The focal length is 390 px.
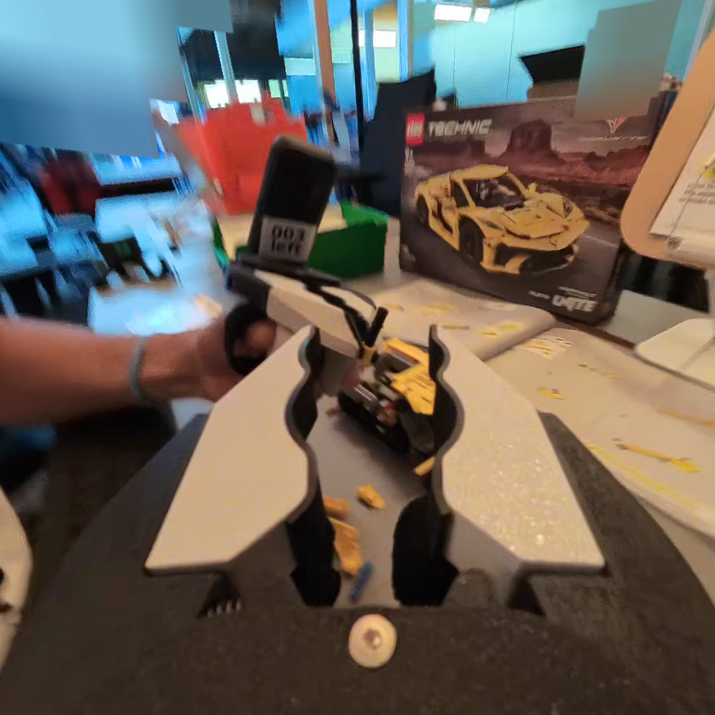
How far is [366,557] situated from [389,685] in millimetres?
239

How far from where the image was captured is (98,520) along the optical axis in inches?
2.78

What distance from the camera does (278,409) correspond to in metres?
0.095

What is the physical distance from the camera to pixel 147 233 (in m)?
1.199

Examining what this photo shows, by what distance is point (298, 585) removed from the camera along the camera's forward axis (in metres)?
0.237

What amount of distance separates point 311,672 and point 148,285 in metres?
0.860

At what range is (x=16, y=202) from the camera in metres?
3.639

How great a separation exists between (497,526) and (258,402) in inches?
2.42

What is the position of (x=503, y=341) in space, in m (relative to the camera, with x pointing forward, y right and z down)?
(0.460, 0.177, -0.018)

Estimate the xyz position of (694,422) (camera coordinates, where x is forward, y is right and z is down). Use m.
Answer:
(0.342, 0.313, 0.060)

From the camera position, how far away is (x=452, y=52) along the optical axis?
15.764ft

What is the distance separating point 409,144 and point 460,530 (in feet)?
2.353

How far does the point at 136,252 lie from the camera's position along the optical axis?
95.3 cm

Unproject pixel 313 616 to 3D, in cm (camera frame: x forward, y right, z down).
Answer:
(5.1, -0.6, 3.4)

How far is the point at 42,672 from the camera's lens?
51mm

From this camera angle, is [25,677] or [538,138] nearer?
[25,677]

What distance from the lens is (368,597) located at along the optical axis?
0.239m

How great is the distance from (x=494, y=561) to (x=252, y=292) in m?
0.184

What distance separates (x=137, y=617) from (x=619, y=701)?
6.3cm
